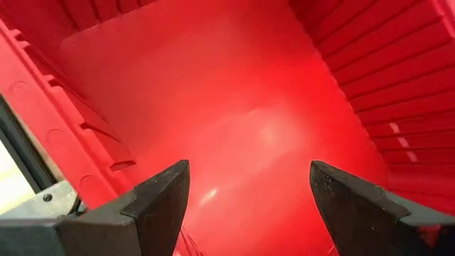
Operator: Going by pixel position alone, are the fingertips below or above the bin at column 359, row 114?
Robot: Below.
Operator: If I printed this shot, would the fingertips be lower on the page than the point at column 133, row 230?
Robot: No.
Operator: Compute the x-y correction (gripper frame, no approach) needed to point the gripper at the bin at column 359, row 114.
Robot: Right by 175 millimetres, then down by 36 millimetres.
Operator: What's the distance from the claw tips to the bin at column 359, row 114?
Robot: Roughly 283 millimetres.
